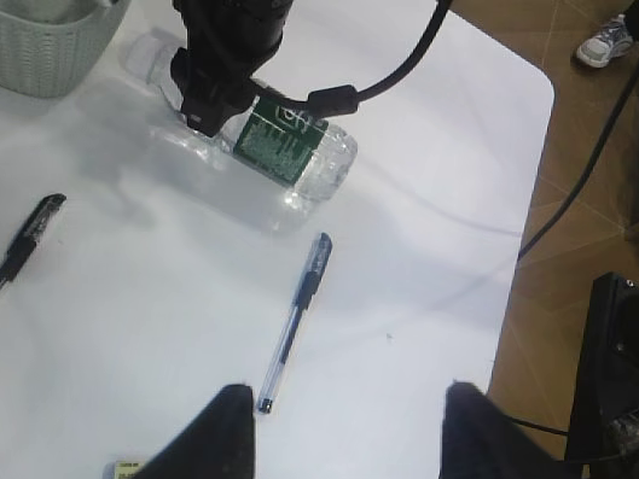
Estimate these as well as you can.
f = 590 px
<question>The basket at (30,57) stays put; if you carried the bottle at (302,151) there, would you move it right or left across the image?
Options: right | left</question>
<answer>left</answer>
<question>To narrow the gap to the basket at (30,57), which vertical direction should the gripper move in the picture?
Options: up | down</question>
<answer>up</answer>
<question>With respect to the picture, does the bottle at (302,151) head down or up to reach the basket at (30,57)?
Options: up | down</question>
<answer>up</answer>
